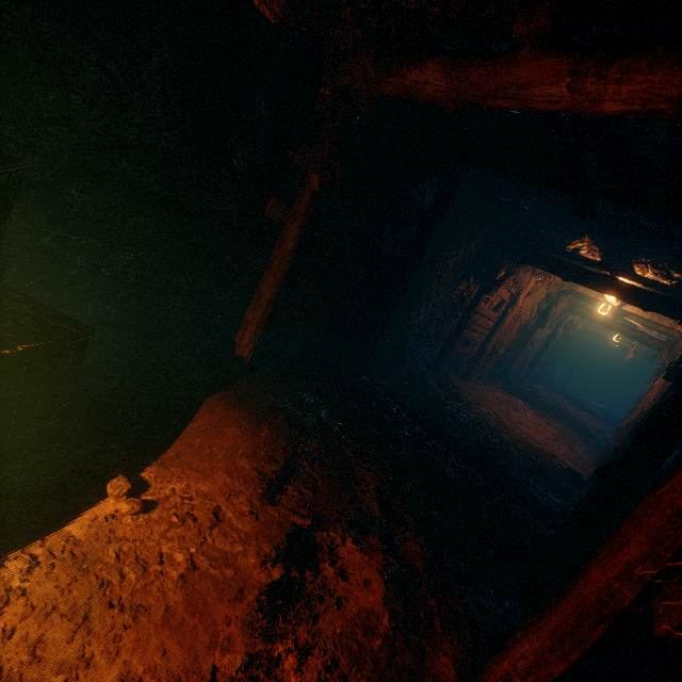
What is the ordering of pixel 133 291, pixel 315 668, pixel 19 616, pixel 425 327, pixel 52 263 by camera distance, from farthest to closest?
pixel 425 327 → pixel 133 291 → pixel 52 263 → pixel 315 668 → pixel 19 616

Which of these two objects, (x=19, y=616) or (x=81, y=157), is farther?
(x=81, y=157)

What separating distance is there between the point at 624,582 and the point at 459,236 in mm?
6721

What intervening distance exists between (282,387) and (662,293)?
775 centimetres

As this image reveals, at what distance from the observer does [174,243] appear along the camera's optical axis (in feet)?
13.5

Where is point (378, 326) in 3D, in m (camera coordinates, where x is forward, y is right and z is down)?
(6.39, 0.71, -0.27)

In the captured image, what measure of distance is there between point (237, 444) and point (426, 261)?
5.42 meters

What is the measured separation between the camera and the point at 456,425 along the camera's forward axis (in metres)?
6.98

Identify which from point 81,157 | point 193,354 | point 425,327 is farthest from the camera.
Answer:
point 425,327

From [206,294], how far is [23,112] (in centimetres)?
243

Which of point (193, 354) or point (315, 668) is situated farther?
point (193, 354)

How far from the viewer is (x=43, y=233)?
129 inches

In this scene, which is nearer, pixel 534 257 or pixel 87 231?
pixel 87 231

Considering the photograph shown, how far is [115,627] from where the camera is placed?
1.88 metres

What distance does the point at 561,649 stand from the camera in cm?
203

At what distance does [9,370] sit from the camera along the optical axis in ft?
6.46

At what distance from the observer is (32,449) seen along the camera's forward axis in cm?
257

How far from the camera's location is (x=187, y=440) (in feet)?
10.9

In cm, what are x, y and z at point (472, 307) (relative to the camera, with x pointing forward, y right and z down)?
(893, 345, -88)

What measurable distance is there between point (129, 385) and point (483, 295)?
8.06 meters

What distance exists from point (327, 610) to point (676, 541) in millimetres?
2116

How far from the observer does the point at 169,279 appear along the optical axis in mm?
4406

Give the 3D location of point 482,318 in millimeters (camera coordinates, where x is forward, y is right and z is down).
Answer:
(10070, 4170, -677)
